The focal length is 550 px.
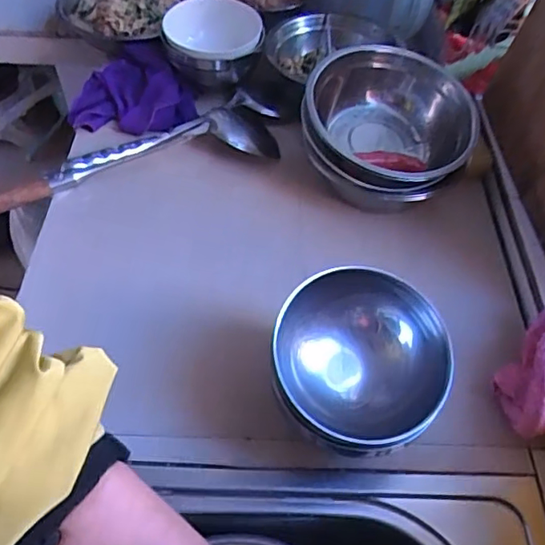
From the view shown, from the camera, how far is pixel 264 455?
46.3 cm

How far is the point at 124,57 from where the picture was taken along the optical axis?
2.569 ft

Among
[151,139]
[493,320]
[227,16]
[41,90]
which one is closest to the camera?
[493,320]

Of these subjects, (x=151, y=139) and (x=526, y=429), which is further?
(x=151, y=139)

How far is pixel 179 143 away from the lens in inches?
26.93

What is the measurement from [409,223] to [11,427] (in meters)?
0.497

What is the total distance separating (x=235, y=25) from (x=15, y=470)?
0.710 metres

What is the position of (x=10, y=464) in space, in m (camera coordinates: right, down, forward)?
(-0.124, 0.091, 0.258)

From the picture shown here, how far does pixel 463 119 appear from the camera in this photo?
1.960ft

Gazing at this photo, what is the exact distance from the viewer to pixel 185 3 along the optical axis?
0.794 m

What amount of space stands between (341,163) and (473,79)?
0.991 ft

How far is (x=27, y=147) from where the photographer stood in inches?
46.20

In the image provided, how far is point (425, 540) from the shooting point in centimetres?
43.5

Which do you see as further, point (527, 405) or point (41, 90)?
point (41, 90)

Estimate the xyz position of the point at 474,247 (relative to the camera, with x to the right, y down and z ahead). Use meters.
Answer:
(0.235, -0.029, 0.637)

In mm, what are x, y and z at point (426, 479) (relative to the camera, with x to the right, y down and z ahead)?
(130, 175, 461)

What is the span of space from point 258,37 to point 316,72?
166 millimetres

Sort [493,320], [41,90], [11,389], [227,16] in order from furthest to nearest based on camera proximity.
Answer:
[41,90], [227,16], [493,320], [11,389]

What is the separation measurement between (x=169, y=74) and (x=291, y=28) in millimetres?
215

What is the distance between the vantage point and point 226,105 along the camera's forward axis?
728 millimetres

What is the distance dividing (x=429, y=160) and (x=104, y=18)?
1.745ft

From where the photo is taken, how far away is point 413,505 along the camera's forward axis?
45.0 centimetres

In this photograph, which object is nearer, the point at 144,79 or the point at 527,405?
the point at 527,405
